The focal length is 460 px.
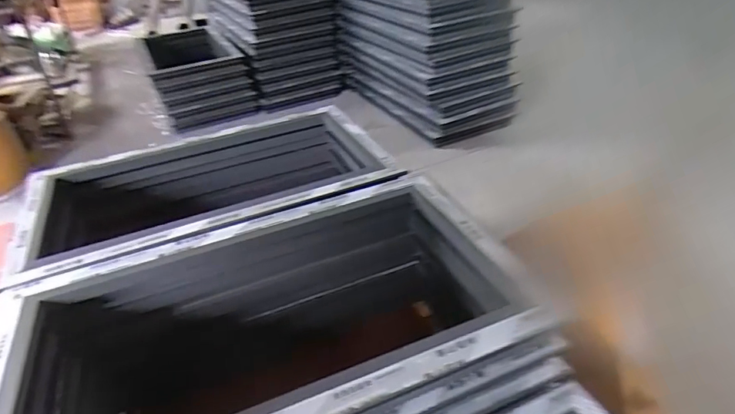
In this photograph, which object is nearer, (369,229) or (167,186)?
(369,229)

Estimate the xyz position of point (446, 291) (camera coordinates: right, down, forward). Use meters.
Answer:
(0.216, 0.233, 1.295)

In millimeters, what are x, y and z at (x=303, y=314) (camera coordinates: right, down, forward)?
(-163, 273, 1190)

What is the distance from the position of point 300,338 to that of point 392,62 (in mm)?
1707

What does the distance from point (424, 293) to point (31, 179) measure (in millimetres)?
1217

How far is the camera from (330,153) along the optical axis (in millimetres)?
1623

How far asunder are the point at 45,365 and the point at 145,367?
209 mm

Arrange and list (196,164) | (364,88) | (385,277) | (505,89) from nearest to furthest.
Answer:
(385,277), (196,164), (505,89), (364,88)

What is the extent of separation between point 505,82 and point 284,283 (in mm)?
1738

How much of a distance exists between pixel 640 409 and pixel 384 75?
6.721 feet

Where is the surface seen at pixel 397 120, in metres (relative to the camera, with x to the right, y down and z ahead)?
(0.171, -0.489, 2.617)

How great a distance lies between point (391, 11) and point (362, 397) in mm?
2098

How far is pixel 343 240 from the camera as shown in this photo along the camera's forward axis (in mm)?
1125

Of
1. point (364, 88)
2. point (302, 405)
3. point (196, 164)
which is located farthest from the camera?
point (364, 88)

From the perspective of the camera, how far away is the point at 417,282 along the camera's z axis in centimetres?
131.4

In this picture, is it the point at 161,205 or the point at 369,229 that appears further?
the point at 161,205

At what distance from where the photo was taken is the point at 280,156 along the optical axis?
160.1cm

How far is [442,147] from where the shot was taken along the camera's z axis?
2.45m

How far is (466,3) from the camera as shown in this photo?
2.09 meters

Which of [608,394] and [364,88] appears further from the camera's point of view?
[364,88]

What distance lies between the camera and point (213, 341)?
1134 millimetres

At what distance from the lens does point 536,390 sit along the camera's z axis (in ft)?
2.86

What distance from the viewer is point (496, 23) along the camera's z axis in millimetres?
2231
